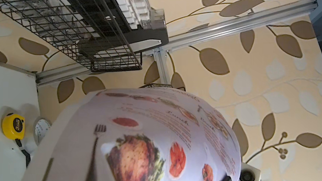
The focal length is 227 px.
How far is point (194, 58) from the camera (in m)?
0.778
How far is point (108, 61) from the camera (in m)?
0.369
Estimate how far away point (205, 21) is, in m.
0.711
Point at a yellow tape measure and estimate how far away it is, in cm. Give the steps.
Location: (13, 126)
Edge pixels: (13, 113), (13, 139)
Size in the image = 139 − 113 = 26 px
Physical size ≈ 6.2 cm
Distance from the camera = focal length × physical size ÷ size in the image = 227 × 6.2 ÷ 26 = 54.1 cm
